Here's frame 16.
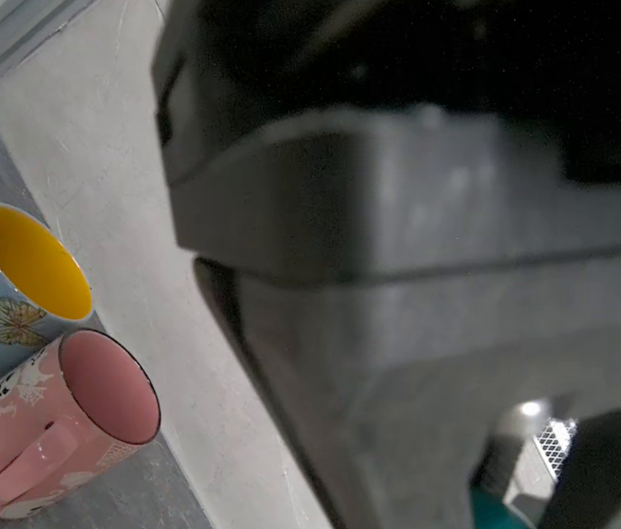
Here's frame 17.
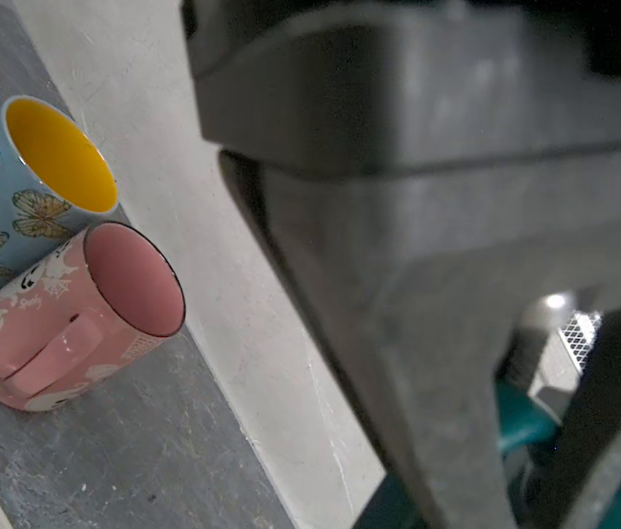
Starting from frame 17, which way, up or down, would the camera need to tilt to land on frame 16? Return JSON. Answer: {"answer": "up"}
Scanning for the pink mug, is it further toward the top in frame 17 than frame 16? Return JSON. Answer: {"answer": "yes"}
